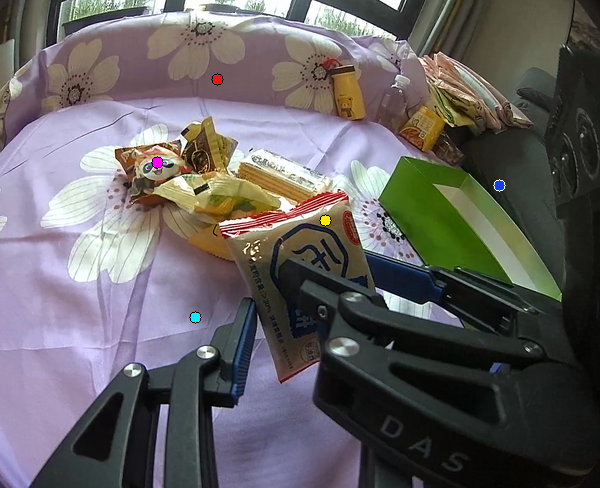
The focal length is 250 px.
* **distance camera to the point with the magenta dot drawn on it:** 7.8 inches
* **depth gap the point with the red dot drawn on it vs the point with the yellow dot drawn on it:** 12.1 inches
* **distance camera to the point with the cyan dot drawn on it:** 6.0 inches
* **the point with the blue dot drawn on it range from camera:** 23.8 inches
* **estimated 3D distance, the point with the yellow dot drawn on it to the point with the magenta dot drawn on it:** 7.0 inches
